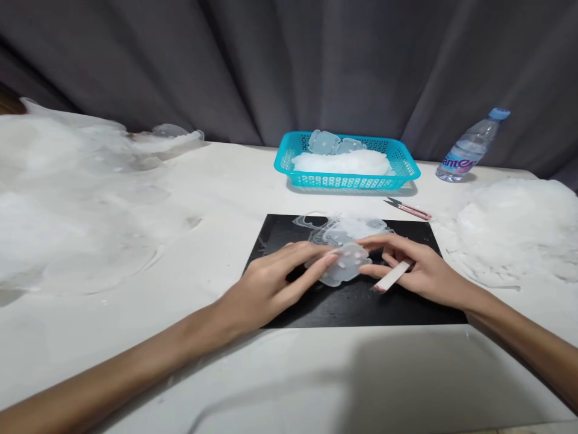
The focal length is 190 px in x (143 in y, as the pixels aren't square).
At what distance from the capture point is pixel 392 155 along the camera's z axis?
427mm

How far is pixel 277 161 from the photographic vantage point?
377 mm

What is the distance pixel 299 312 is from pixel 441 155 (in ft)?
1.882

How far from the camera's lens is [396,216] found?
0.319 metres

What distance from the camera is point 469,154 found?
1.041 ft

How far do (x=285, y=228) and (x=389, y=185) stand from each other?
0.239 metres

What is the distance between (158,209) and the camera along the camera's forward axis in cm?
39.5

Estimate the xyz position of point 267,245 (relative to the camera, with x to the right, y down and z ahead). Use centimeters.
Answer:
(-3.0, 5.6, 31.7)

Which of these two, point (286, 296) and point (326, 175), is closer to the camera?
point (286, 296)

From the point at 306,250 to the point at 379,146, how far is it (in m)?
0.428

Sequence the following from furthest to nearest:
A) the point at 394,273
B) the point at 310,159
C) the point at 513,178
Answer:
the point at 310,159 > the point at 513,178 > the point at 394,273

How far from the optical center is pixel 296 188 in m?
0.409

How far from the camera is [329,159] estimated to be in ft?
1.385

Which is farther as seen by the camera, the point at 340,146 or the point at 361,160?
the point at 340,146

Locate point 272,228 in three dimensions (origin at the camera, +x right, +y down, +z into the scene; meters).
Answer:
(-0.024, 0.024, 0.340)

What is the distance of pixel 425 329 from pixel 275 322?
0.178 m

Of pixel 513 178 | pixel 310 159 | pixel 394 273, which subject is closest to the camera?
pixel 394 273

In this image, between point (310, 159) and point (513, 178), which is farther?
point (310, 159)

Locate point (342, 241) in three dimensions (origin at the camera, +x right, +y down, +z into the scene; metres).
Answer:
(0.082, 0.052, 0.296)

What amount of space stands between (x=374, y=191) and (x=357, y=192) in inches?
1.50

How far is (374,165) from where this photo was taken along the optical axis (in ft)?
1.249

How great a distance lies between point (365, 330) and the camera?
0.199 m

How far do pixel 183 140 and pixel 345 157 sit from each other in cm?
35.1
